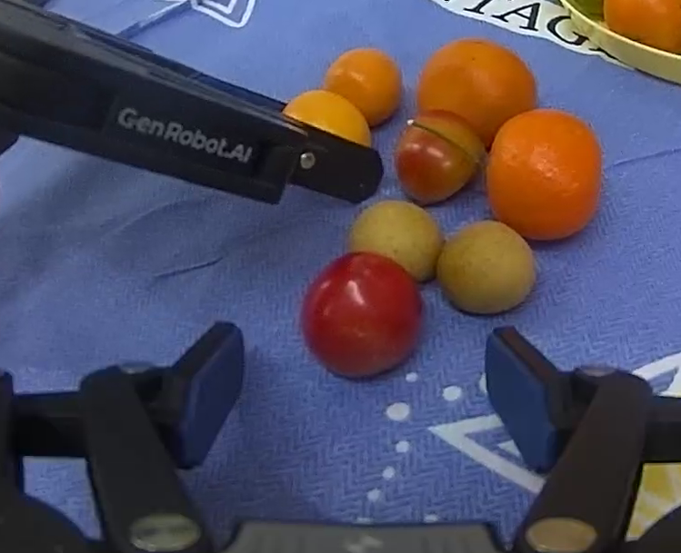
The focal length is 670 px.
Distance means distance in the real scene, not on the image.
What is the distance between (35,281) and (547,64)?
0.745 ft

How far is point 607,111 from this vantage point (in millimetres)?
246

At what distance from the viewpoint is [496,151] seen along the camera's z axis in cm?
19.5

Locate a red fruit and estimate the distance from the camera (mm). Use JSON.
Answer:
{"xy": [361, 314], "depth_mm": 163}

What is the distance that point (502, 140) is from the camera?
194 millimetres

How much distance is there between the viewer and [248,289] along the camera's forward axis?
0.690 feet

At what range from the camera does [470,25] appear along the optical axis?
304 millimetres

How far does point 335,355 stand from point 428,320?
3.2 centimetres

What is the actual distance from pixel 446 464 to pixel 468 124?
119 mm

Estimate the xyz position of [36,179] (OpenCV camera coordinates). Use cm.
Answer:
(-12.9, -3.8, 26.5)

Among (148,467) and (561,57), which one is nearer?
(148,467)

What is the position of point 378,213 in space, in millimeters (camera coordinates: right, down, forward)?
(11, -18, 193)

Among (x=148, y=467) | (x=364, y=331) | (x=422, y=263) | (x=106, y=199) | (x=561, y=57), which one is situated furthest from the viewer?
(x=561, y=57)

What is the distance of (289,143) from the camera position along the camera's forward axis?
6.21 inches

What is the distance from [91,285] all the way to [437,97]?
138mm

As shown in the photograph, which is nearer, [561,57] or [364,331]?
[364,331]

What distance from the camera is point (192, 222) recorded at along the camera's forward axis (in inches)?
9.24

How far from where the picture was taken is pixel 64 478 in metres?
0.153
